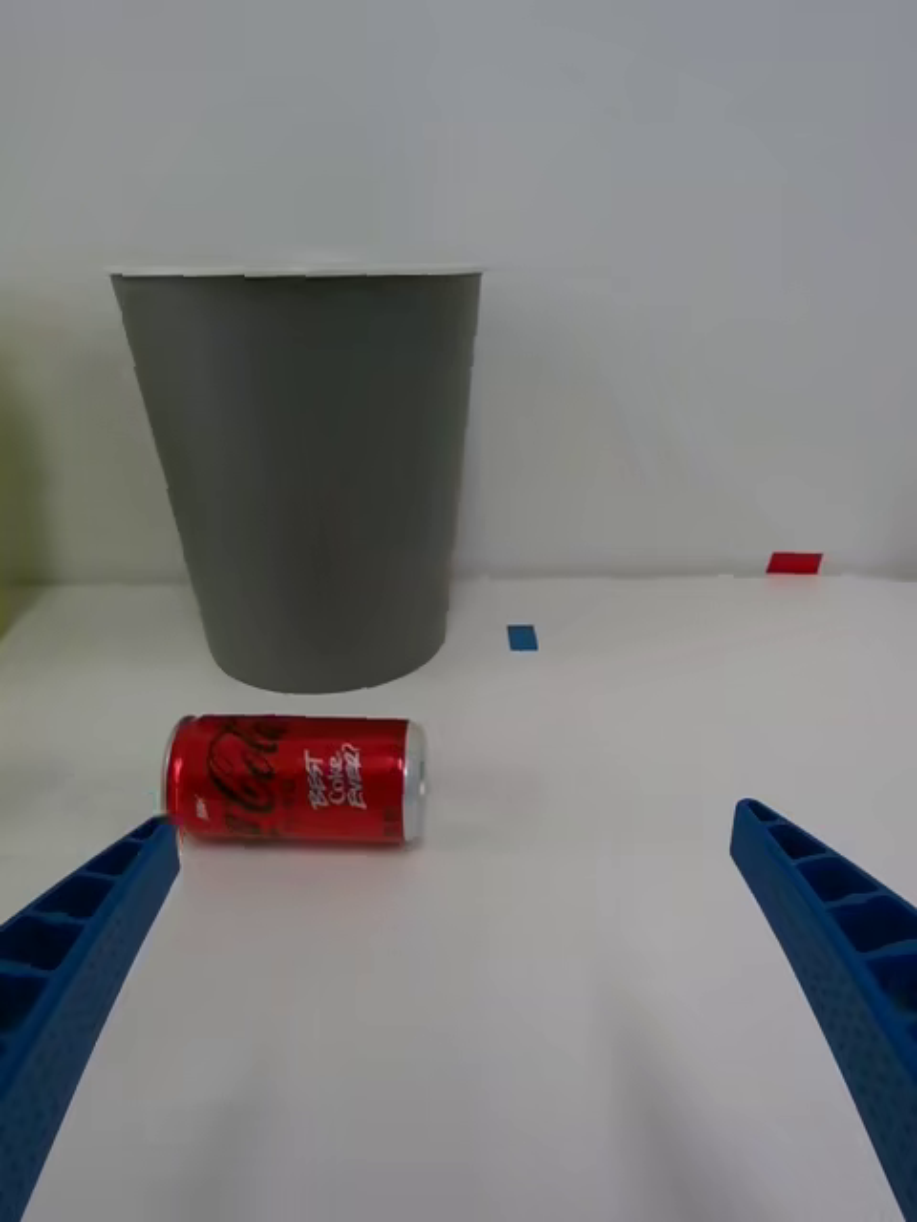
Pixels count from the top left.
Determine whether the red can located at <293, 779> or the gray bin located at <304, 476> is closer to the camera. -> The red can.
Planning a pinch grasp on the red can located at <293, 779>: how wide is it (cm)? Roughly is fine. -> 5 centimeters.
Give me the longest visible dimension of the red can located at <293, 779>. (in cm) Roughly is fine. -> 11 centimeters.
